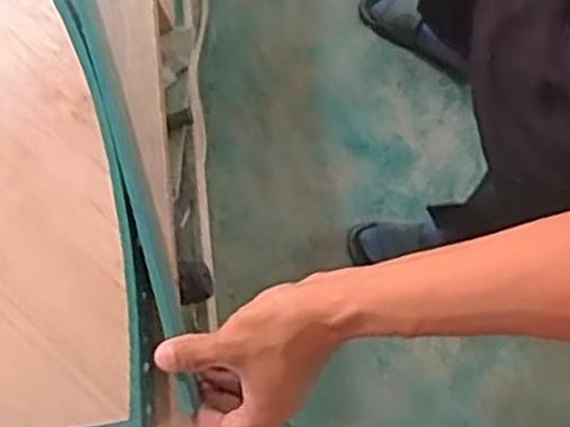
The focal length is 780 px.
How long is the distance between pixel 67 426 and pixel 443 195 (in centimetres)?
99.6

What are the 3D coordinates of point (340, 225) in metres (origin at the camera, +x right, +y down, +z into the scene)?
(0.102, 0.018, 1.449)

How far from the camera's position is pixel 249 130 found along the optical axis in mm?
1457

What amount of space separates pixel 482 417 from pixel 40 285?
100.7cm

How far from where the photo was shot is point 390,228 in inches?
54.85

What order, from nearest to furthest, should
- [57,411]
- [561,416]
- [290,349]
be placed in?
[290,349] → [57,411] → [561,416]

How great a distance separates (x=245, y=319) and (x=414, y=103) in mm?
992

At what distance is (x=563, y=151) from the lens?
0.487 meters

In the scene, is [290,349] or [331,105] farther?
[331,105]

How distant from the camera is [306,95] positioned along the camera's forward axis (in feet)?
4.784

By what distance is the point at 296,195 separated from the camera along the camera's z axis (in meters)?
1.428

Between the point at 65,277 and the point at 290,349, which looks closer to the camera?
the point at 290,349

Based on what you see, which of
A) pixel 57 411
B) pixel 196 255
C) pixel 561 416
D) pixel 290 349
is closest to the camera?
pixel 290 349

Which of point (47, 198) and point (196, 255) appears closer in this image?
point (47, 198)

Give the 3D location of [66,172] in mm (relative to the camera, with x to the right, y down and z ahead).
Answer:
(-157, -31, 569)

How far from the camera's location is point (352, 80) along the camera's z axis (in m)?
1.455

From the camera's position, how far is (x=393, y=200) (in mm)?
1446

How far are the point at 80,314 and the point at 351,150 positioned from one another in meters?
0.933

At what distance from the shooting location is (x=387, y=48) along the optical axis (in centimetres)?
144.7

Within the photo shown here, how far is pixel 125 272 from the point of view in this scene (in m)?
0.566

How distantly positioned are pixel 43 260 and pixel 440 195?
3.218 feet

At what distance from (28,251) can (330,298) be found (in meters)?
0.225

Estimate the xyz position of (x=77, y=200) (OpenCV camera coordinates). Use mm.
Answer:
(-149, -11, 569)
